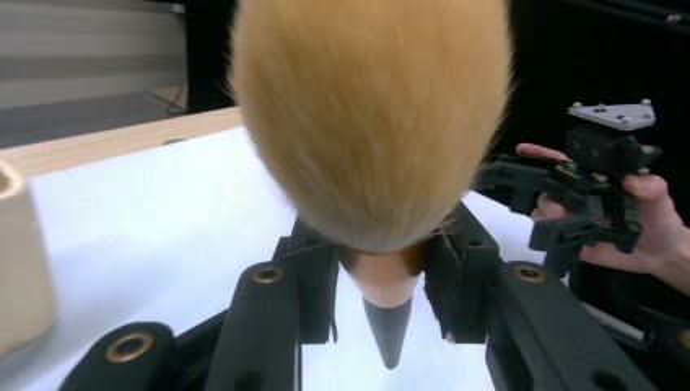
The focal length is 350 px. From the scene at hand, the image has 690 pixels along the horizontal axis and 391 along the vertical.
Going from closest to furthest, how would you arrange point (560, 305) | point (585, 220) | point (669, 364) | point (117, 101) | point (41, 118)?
point (560, 305)
point (585, 220)
point (669, 364)
point (41, 118)
point (117, 101)

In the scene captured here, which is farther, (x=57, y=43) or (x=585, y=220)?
(x=57, y=43)

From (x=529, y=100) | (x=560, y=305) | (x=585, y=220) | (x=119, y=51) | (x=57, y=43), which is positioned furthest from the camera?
(x=119, y=51)

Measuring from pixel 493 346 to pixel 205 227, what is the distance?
316 mm

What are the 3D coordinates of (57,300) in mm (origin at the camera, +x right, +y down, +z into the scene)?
(-199, 73, 242)

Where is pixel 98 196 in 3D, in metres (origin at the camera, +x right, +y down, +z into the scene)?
(-0.239, 0.001, 0.339)

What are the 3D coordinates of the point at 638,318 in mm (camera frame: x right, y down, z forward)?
(316, 133, 378)

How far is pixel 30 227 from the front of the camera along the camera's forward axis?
180 millimetres

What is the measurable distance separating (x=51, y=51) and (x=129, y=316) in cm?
143.0

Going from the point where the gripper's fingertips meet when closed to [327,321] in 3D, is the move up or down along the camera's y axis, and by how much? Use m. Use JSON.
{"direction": "down", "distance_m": 0.021}

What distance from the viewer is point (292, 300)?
0.211 ft

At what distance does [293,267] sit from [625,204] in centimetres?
29.6

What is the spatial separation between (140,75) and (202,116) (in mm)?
1239

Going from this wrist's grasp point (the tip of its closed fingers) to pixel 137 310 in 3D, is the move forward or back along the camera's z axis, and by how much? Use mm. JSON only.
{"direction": "forward", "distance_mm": 138}

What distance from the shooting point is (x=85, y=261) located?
0.900 feet

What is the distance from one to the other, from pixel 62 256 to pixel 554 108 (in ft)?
3.517

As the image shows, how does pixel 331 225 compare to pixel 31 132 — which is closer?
pixel 331 225

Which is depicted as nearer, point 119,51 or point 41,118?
point 119,51

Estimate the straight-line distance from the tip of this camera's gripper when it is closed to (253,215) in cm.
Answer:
28.4

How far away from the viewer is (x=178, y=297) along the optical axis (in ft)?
0.884

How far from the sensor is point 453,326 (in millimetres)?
81

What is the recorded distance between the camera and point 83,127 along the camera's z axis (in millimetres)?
1604

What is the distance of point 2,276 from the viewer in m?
0.179

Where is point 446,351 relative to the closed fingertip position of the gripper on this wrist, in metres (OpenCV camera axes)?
(0.074, 0.122, 0.179)

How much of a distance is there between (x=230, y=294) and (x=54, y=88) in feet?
4.822

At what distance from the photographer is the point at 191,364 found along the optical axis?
0.207 ft

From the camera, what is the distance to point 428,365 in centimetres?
27.8
